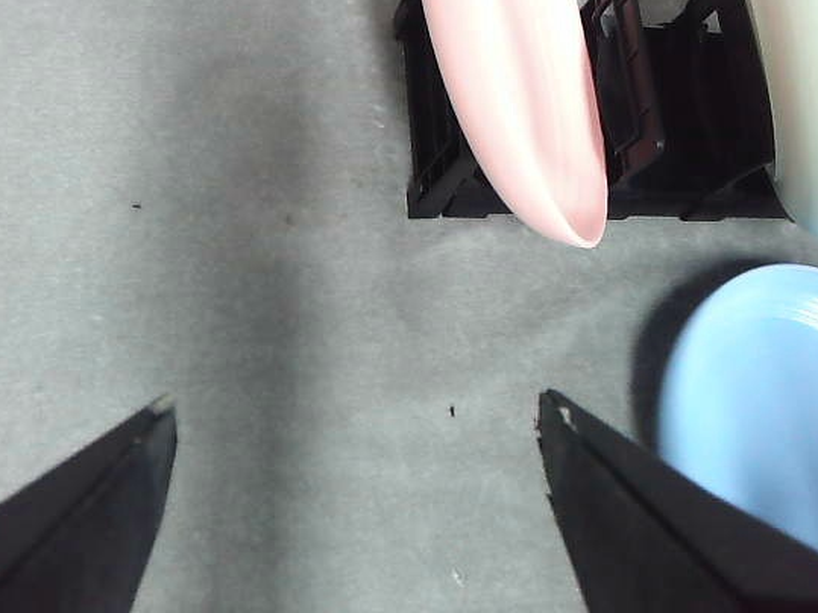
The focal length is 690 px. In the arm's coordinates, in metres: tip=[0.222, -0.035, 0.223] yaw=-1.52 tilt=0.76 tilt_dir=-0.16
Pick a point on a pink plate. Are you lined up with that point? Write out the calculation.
Pink plate: pixel (518, 96)
Spot straight below the gripper: (277, 481)
Gap right in the picture ~ 0.070 m
Gap up in the picture ~ 0.123 m
Picture right, in the arm's axes = (cos(yaw), sin(yaw)) = (cos(-1.52), sin(-1.52)) = (0.051, -0.999)
Picture up, in the arm's axes = (-sin(yaw), cos(yaw)) = (0.999, 0.051)
Move = gap right * picture right + gap up * picture up = 0.070 * (0.051, -0.999) + 0.123 * (0.999, 0.051) = (0.126, -0.064) m
Goal = tip + move = (0.222, -0.035) + (0.126, -0.064) = (0.348, -0.099) m
Length of the move = sqrt(0.126**2 + (-0.064)**2) = 0.141 m
Lined up (within 0.02 m)? 0.141 >= 0.02, so no
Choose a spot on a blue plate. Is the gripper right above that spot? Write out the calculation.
Blue plate: pixel (747, 392)
Spot straight below the gripper: (277, 481)
Gap right in the picture ~ 0.247 m
Gap up in the picture ~ 0.047 m
Picture right, in the arm's axes = (cos(yaw), sin(yaw)) = (cos(-1.52), sin(-1.52)) = (0.051, -0.999)
Picture up, in the arm's axes = (-sin(yaw), cos(yaw)) = (0.999, 0.051)
Move = gap right * picture right + gap up * picture up = 0.247 * (0.051, -0.999) + 0.047 * (0.999, 0.051) = (0.060, -0.244) m
Goal = tip + move = (0.222, -0.035) + (0.060, -0.244) = (0.282, -0.279) m
Length of the move = sqrt(0.060**2 + (-0.244)**2) = 0.251 m
Lined up (within 0.02 m)? 0.251 >= 0.02, so no
